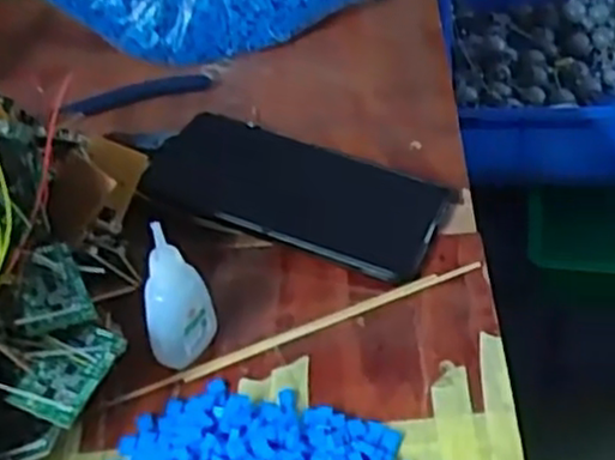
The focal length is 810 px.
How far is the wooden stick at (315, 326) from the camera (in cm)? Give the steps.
Edge pixels: (107, 406), (481, 262)
Real size ≈ 20.7 cm
Size in pixels = √((481 - 107)² + (406 - 262)²) = 401 px
Distance from the camera = focal length · real size / size in pixels = 810 · 20.7 / 401 = 41.8 cm
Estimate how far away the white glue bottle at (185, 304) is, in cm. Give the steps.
Edge pixels: (153, 221), (185, 368)
Real size ≈ 7.2 cm
Size in pixels = √((185 - 153)² + (368 - 221)²) = 150 px
Distance from the camera = focal length · real size / size in pixels = 810 · 7.2 / 150 = 38.9 cm
